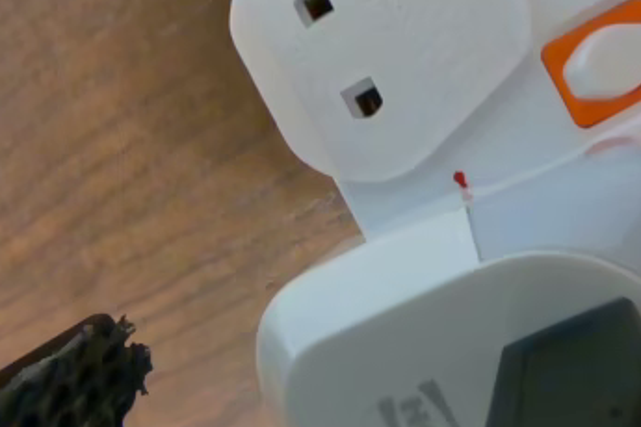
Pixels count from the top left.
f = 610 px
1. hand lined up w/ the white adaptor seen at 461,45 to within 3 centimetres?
no
